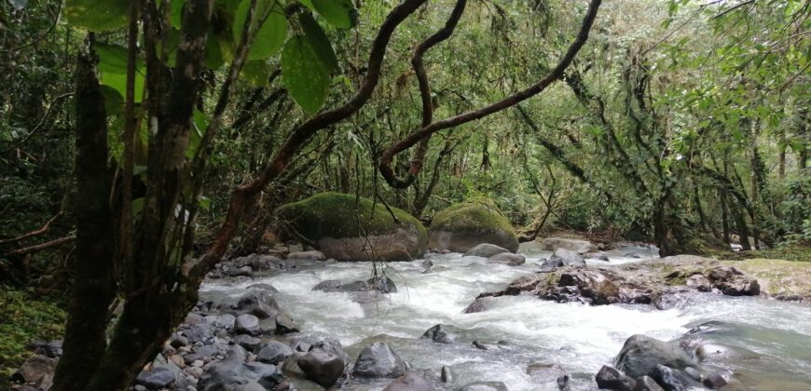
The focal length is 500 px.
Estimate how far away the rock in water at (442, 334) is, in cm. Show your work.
Edges: (425, 331), (457, 338)
Real span ≈ 31.6 cm
Apparent span = sqrt((457 - 425)^2 + (338 - 331)^2) = 33 px
Depth = focal length * real span / apparent span = 500 * 31.6 / 33 = 478.8 cm
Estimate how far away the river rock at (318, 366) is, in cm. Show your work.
Edges: (299, 356), (341, 377)
Real span ≈ 33.7 cm
Apparent span = sqrt((341 - 299)^2 + (377 - 356)^2) = 47 px
Depth = focal length * real span / apparent span = 500 * 33.7 / 47 = 358.5 cm
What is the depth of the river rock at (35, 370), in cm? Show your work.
Edges: (13, 373), (54, 373)
Real span ≈ 20.7 cm
Apparent span = 54 - 13 = 41 px
Depth = focal length * real span / apparent span = 500 * 20.7 / 41 = 252.4 cm
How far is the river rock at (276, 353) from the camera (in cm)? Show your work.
Edges: (257, 352), (292, 352)
Real span ≈ 28.8 cm
Apparent span = 292 - 257 = 35 px
Depth = focal length * real span / apparent span = 500 * 28.8 / 35 = 411.4 cm
